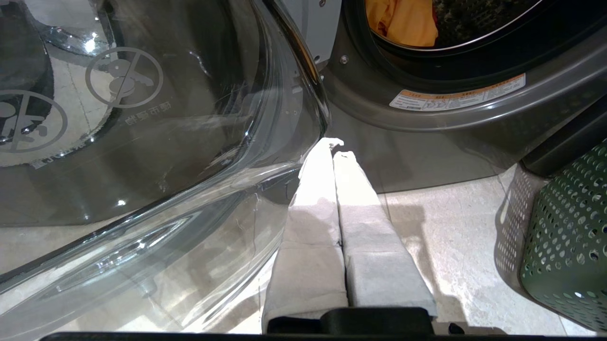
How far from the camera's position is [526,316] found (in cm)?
65.7

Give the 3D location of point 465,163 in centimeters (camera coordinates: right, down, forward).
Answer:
(35.4, -2.5, 69.2)

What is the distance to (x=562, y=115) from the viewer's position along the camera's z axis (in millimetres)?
586

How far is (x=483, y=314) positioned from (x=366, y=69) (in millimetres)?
583

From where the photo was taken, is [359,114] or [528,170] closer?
[359,114]

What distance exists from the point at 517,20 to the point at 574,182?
0.369 m

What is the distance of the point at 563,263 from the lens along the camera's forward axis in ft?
1.835

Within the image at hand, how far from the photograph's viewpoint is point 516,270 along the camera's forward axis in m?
0.705

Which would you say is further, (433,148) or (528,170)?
(528,170)

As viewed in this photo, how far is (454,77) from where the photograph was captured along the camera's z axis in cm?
49.3

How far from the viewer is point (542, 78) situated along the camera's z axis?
0.502 m

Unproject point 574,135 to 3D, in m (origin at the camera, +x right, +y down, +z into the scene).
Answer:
(0.589, -0.086, 0.677)

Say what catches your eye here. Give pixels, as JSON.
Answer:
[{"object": "open door", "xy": [142, 142]}]

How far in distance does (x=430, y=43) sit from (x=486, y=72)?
12.9cm

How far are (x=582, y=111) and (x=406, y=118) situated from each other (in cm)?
36.7

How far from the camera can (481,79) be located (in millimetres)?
494

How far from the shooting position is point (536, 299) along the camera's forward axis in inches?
25.68

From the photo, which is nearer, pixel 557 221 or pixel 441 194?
pixel 557 221
